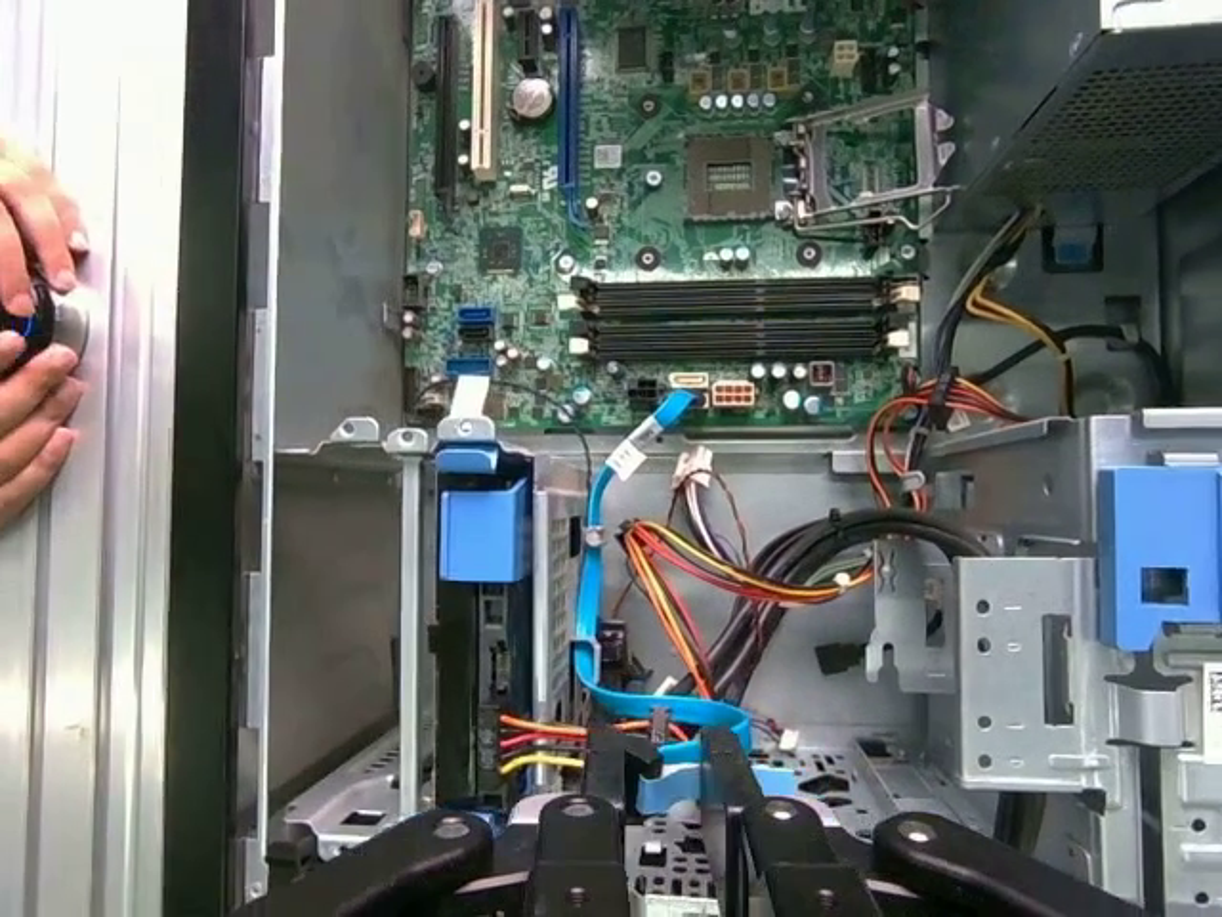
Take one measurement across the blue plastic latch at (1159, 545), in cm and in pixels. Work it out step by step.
True span ≈ 4.1 cm
Edge pixels: (1159, 467), (1159, 633)
Span in the image = 633 − 467 = 166 px
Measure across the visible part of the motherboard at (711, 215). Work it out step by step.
True span ≈ 24.7 cm
Edge pixels: (407, 215), (934, 215)
Span in the image = 934 − 407 = 527 px
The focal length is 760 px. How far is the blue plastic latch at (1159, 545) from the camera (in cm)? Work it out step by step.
Distance from the camera = focal length × true span / span in the image = 760 × 4.1 / 166 = 18.8 cm
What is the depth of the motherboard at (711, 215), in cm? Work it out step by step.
Distance from the camera = focal length × true span / span in the image = 760 × 24.7 / 527 = 35.6 cm
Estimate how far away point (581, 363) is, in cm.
36.1
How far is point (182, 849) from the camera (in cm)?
21.0
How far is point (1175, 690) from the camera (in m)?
0.187
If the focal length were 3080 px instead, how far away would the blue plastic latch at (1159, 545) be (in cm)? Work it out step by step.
Distance from the camera = focal length × true span / span in the image = 3080 × 4.1 / 166 = 76.1 cm
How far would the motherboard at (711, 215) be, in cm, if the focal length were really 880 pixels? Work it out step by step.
Distance from the camera = focal length × true span / span in the image = 880 × 24.7 / 527 = 41.2 cm
